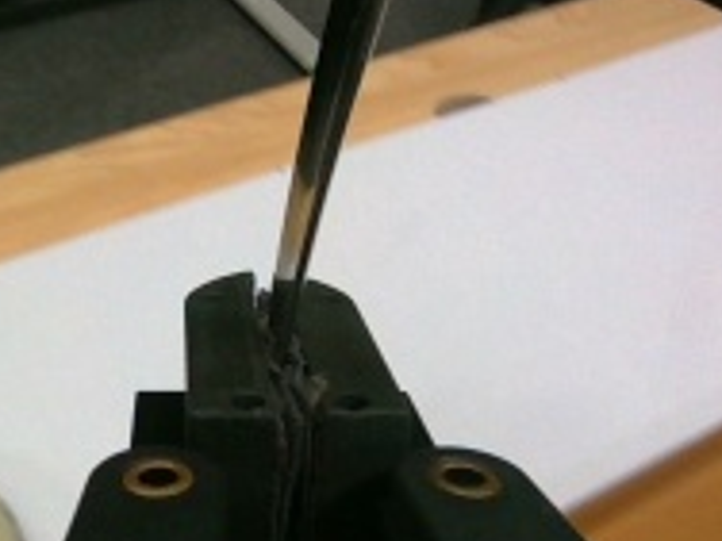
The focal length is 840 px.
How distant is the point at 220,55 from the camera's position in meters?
1.690

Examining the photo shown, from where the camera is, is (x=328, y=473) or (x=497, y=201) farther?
(x=497, y=201)

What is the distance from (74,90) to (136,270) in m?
1.294

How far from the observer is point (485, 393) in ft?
1.169

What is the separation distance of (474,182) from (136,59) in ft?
4.418

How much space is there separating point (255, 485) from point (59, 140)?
4.823 feet

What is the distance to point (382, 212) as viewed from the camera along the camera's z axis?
0.433 m

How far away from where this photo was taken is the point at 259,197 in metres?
0.429

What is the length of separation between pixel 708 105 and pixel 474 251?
20.7 centimetres

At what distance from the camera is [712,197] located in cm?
47.6

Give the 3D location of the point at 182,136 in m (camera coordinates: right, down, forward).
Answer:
(-0.107, -0.081, 0.494)

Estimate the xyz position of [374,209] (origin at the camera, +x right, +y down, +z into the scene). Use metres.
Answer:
(0.005, -0.031, 0.434)

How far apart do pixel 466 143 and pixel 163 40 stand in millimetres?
1370

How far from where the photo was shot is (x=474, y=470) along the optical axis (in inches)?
3.01

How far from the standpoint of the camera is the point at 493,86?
0.571m

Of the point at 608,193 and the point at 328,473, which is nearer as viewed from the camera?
the point at 328,473

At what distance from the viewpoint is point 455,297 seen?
0.395 meters

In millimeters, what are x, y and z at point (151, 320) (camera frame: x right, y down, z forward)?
(-92, 22, 359)

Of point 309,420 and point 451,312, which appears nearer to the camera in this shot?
point 309,420

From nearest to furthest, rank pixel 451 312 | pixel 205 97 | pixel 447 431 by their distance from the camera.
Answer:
pixel 447 431, pixel 451 312, pixel 205 97

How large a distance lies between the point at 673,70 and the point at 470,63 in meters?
0.120

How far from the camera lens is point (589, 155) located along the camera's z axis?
491mm

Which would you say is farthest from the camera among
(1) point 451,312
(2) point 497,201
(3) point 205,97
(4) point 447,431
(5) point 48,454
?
(3) point 205,97
